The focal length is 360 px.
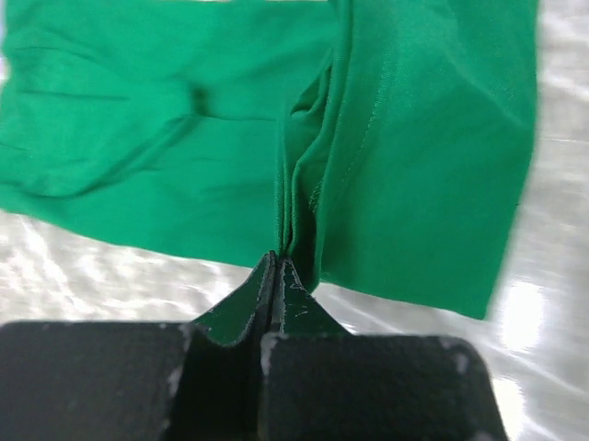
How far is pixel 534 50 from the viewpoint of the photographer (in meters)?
0.212

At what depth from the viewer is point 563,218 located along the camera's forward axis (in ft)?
0.683

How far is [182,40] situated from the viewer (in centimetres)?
27.8

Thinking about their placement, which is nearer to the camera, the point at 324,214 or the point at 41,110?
the point at 324,214

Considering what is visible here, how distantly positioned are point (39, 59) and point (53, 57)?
18mm

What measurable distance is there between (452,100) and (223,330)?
194 millimetres

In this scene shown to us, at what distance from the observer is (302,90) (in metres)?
0.243

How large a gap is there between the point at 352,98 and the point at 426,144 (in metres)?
0.052

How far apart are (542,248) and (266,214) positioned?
173mm

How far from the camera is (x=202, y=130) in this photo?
265 mm

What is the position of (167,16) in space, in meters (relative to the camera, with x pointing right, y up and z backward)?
(-0.101, 0.165, -0.285)

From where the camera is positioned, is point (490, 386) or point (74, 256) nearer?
point (490, 386)

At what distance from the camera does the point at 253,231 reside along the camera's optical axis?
0.259 meters

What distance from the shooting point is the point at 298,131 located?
0.212 metres

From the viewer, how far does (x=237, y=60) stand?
26.3cm

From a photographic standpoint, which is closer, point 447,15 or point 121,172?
point 447,15

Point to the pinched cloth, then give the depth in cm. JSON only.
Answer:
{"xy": [304, 197], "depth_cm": 19.6}

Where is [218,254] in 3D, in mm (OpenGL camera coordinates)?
(-56, -23, -269)
